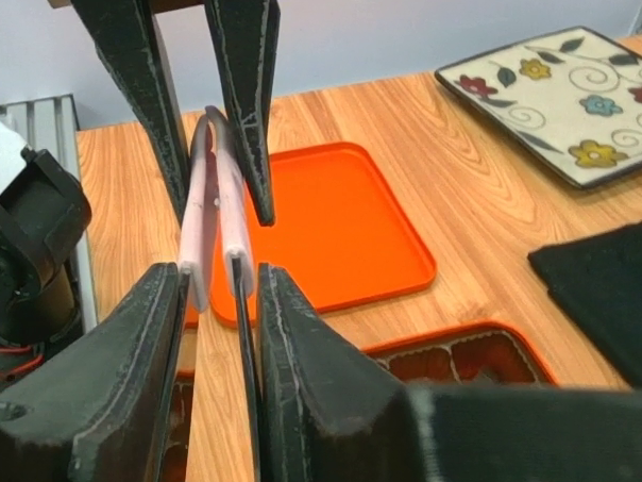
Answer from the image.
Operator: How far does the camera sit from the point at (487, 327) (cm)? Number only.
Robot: 47.6
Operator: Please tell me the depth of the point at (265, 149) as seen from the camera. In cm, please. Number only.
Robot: 20.0
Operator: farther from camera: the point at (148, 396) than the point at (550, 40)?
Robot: no
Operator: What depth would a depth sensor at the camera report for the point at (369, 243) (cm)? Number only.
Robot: 59.5
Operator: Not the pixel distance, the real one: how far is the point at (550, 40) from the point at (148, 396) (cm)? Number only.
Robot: 81.2
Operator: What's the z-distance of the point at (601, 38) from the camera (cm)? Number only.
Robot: 81.0
